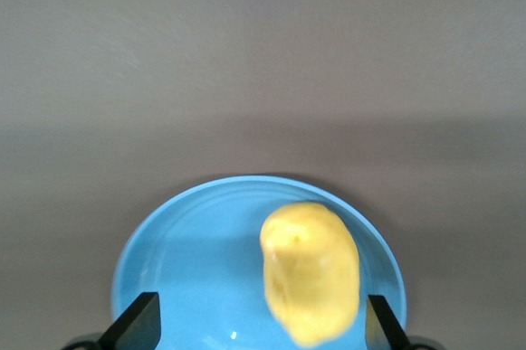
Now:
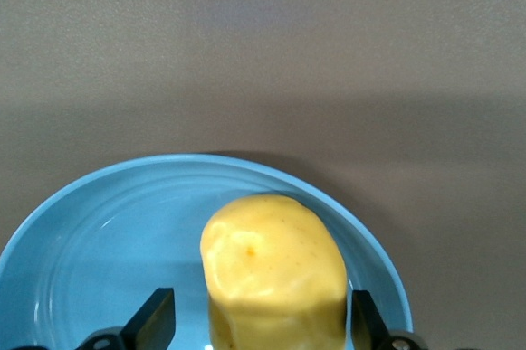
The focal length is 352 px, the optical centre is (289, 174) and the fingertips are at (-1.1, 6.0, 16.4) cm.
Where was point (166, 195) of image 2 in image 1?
[236, 202]
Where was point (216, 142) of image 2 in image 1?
[270, 165]
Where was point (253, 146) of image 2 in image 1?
[295, 168]
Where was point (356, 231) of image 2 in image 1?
[367, 229]
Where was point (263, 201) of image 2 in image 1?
[303, 207]
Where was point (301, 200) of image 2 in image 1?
[329, 206]
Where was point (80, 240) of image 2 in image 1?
[178, 227]
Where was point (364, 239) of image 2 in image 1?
[372, 235]
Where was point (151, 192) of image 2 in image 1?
[227, 199]
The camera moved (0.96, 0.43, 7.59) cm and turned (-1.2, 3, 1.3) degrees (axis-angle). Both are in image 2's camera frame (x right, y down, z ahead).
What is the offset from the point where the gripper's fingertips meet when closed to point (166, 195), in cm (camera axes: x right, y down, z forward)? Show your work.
Match in image 1: (236, 202)
Lens distortion: small
Without the rotation = (236, 202) rotated by (1.2, -3, -1.3) degrees = (218, 196)
Disparity in x = 218 − 166 = 52 px
Pixels from centre = 218 − 289 = -71 px
Depth = (focal length × move right − pixels from centre × move ahead) ÷ disparity = (352 × 0.96 − (-71) × 7.59) ÷ 52 = (337.92 − (-538.89)) ÷ 52 = 876.81 ÷ 52 = 16.9 cm
Right of the camera = (x − centre x) × depth ÷ focal length = (166 − 289) × 16.9 ÷ 352 = -5.9 cm
Down from the camera = (y − centre y) × depth ÷ focal length = (195 − 174) × 16.9 ÷ 352 = 1.0 cm
From the fingertips = (right, down, depth) − fingertips = (-5.9, 1.0, 16.9) − (-1.1, 6.0, 16.4) = (-4.8, -5.0, 0.5) cm
Would the fingertips close on that exact spot? no
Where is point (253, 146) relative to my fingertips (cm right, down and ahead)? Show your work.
Match in image 1: (295, 168)
Lens distortion: small, but the shift is too small to rely on once the turn is undone
Estimated depth ≈ 16.4 cm
Right of the camera = (x − centre x) × depth ÷ focal length = (253 − 289) × 16.4 ÷ 352 = -1.7 cm
Down from the camera = (y − centre y) × depth ÷ focal length = (146 − 174) × 16.4 ÷ 352 = -1.3 cm
From the fingertips = (right, down, depth) − fingertips = (-1.7, -1.3, 16.4) − (-1.1, 6.0, 16.4) = (-0.6, -7.3, 0.0) cm
Would the fingertips close on that exact spot? no
